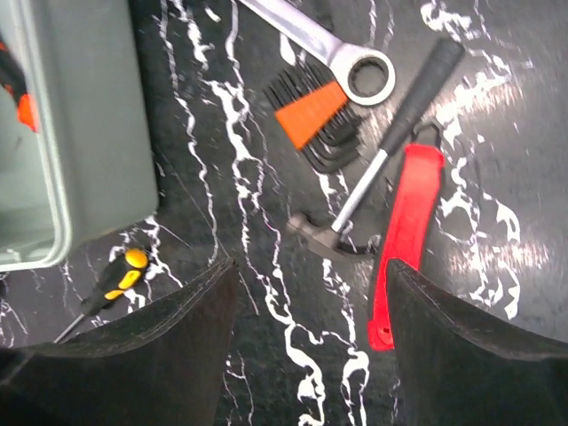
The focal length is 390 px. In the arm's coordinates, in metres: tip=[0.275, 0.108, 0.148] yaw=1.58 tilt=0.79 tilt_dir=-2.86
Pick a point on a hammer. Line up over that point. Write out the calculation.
Hammer: at (321, 237)
Spot straight below the gripper: (361, 221)
Offset right in the picture ≈ -0.026 m
Offset up in the picture ≈ -0.010 m
Picture right, in the arm's axes = (cos(yaw), sin(yaw)) = (cos(1.58), sin(1.58)) = (-0.009, 1.000)
Picture up, in the arm's axes = (-sin(yaw), cos(yaw)) = (-1.000, -0.009)
Move = offset right × picture right + offset up × picture up = -0.026 × (-0.009, 1.000) + (-0.010) × (-1.000, -0.009) = (0.010, -0.026) m
Goal = tip + move = (0.275, 0.108) + (0.010, -0.026) = (0.285, 0.082) m
Distance to move = √(0.010² + (-0.026)²) = 0.028 m
Lined up already (within 0.02 m)? 0.028 ≥ 0.02, so no
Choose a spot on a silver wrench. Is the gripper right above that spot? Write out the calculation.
Silver wrench: at (344, 57)
Spot straight below the gripper: (361, 221)
Offset right in the picture ≈ -0.010 m
Offset up in the picture ≈ 0.112 m
Picture right, in the arm's axes = (cos(yaw), sin(yaw)) = (cos(1.58), sin(1.58)) = (-0.009, 1.000)
Picture up, in the arm's axes = (-sin(yaw), cos(yaw)) = (-1.000, -0.009)
Move = offset right × picture right + offset up × picture up = -0.010 × (-0.009, 1.000) + 0.112 × (-1.000, -0.009) = (-0.112, -0.011) m
Goal = tip + move = (0.275, 0.108) + (-0.112, -0.011) = (0.163, 0.097) m
Distance to move = √((-0.112)² + (-0.011)²) = 0.113 m
Lined up (within 0.02 m)? 0.113 ≥ 0.02, so no
